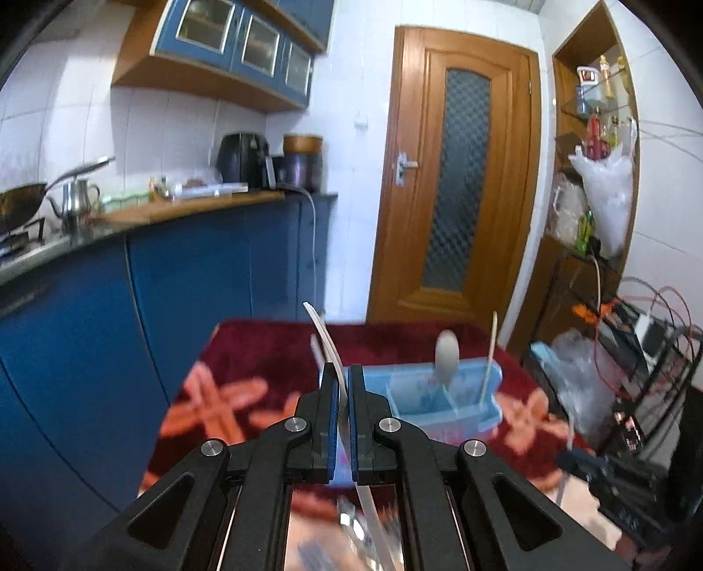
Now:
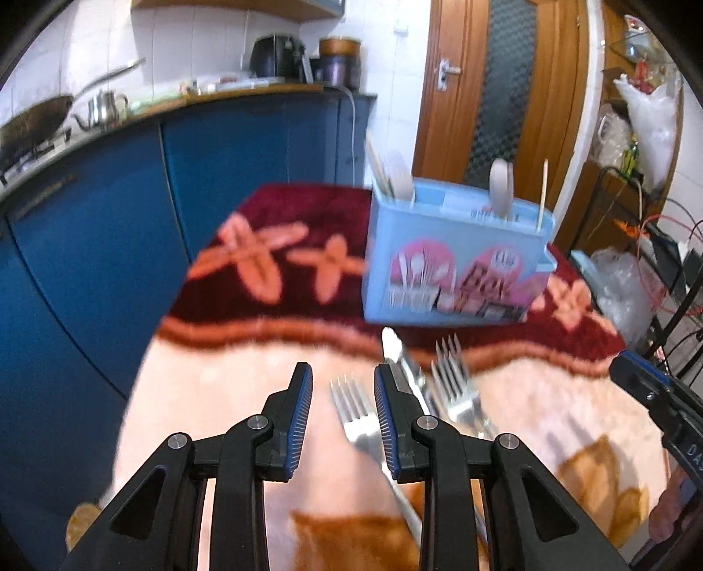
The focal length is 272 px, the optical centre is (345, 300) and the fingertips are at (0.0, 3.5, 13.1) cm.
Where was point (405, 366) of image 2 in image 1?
[358, 528]
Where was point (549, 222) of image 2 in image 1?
[497, 373]
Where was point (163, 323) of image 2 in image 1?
[145, 478]
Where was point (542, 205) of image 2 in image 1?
[491, 352]
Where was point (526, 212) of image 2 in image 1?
[473, 371]
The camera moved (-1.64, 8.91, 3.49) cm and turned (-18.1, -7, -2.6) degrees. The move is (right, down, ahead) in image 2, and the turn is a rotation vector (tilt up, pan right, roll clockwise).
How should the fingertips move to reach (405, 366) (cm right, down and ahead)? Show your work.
Match in image 1: (358, 528)
Lens distortion: too large to triangulate
Depth ~ 19.9 cm
Right of the camera ~ 4.5 cm
Down from the camera ~ 5.0 cm
Offset = (right, down, depth) - fingertips = (4.5, 5.0, 19.9) - (0.0, 3.5, 13.1) = (4.5, 1.5, 6.8) cm
If I closed now, would that point be between the fingertips? no
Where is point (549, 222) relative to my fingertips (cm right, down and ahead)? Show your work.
Match in image 1: (497, 373)
Lens distortion: too large to triangulate
Depth ~ 21.4 cm
Right of the camera ~ 21.1 cm
Down from the camera ~ -8.2 cm
Offset = (right, down, depth) - fingertips = (21.1, -8.2, 21.4) - (0.0, 3.5, 13.1) = (21.1, -11.7, 8.3) cm
If I closed now, would that point be between the fingertips? no
